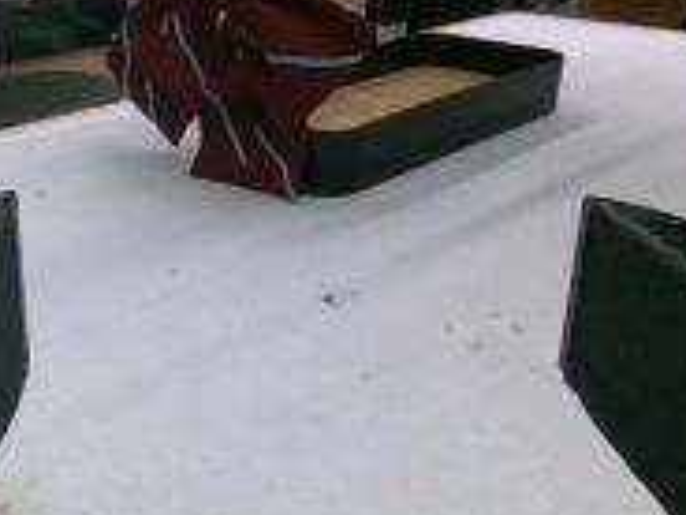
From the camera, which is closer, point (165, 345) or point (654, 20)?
point (165, 345)

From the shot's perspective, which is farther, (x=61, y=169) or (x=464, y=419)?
(x=61, y=169)

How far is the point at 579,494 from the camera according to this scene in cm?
20.1

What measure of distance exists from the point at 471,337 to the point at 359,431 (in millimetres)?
59

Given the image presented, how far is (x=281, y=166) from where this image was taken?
344 mm

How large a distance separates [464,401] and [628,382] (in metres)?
0.133

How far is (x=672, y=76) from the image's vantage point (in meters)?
0.553

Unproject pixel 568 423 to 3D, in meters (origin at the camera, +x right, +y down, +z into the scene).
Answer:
(0.057, 0.043, 0.224)

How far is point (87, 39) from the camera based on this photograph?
109.97 inches

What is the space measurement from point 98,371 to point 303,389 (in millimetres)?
60

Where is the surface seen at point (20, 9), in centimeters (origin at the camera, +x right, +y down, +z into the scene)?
(-106.7, -82.1, 251.1)

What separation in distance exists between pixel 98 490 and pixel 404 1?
271.4cm

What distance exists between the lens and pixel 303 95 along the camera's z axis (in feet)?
1.078

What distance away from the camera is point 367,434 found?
214 mm

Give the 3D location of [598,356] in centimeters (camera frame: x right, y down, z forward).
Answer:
(3.0, 1.2, 10.6)

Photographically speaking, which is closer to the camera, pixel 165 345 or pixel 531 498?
pixel 531 498

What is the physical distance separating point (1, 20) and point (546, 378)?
2.642 meters

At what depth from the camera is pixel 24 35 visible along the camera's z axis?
2.562 meters

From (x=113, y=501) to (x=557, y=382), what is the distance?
12.6 cm

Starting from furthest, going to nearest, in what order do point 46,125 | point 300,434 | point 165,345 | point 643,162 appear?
point 46,125, point 643,162, point 165,345, point 300,434

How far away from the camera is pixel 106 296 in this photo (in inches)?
10.64

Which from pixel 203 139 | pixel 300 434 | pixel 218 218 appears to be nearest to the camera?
pixel 300 434

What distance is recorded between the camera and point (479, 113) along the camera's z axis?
1.355 feet
